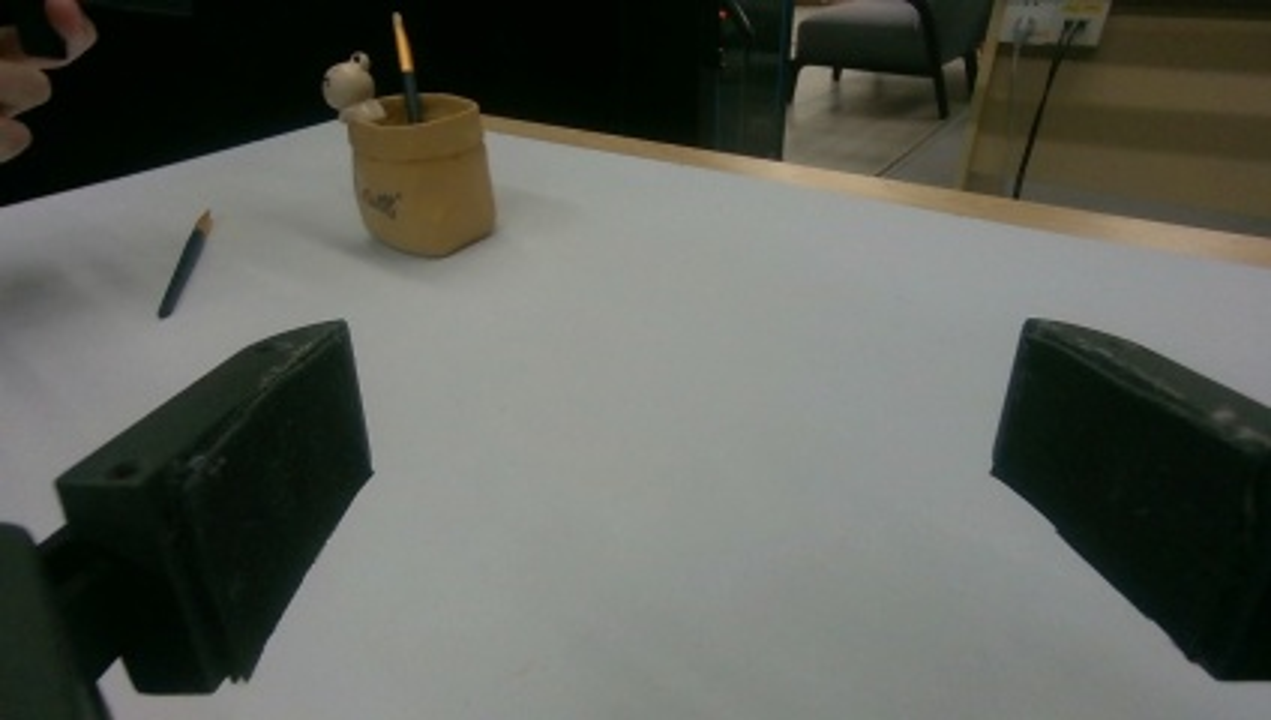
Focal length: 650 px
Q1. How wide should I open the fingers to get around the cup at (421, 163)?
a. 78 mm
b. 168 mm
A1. a.

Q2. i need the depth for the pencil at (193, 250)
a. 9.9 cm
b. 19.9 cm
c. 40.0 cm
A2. c.

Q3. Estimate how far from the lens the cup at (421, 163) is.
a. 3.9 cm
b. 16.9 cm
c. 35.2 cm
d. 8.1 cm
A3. c.

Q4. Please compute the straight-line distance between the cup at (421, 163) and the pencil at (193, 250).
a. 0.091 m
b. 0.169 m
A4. b.

